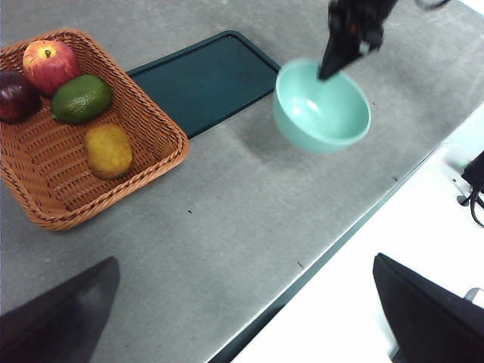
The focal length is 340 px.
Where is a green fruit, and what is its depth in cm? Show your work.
Position in the image: (85, 96)
Edges: (52, 117), (106, 83)
Apparent size = sqrt((106 - 52)^2 + (117 - 83)^2) = 64 px
True size: about 8.3 cm
Depth = focal length * true size / apparent size = 340 * 8.3 / 64 = 44.1 cm
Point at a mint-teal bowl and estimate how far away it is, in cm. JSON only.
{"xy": [323, 116], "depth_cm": 50.0}
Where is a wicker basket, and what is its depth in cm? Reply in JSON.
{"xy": [49, 178], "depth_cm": 43.7}
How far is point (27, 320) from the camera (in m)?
0.081
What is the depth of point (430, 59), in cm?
72.3
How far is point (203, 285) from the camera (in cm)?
40.5
